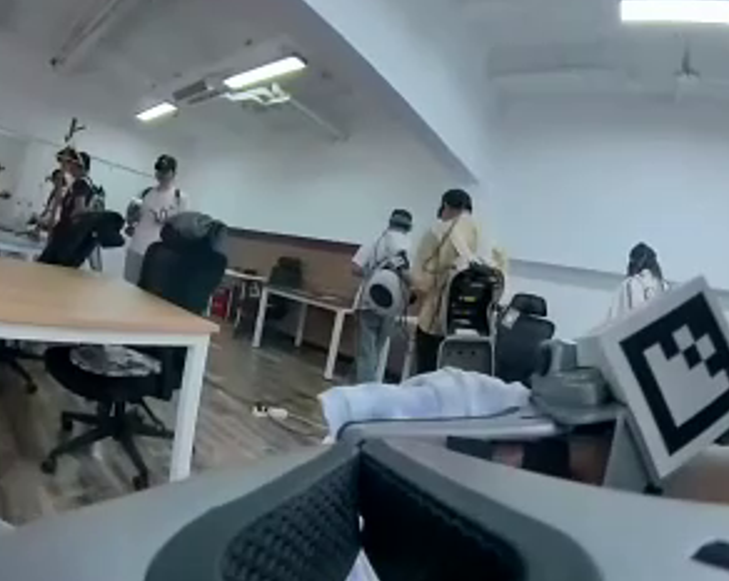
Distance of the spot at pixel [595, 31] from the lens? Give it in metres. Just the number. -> 2.19
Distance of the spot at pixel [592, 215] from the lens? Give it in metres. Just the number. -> 2.81
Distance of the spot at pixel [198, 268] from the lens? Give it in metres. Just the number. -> 1.64
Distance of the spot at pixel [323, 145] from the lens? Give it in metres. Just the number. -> 4.49
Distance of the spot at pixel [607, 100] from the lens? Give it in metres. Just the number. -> 2.71
